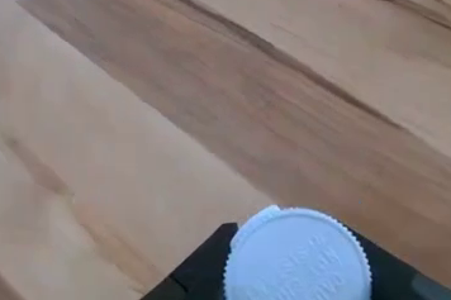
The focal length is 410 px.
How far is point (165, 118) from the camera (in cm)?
15.5
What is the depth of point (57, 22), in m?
0.173
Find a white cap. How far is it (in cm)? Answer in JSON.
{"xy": [297, 284], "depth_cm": 6.9}
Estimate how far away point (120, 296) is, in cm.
14.8
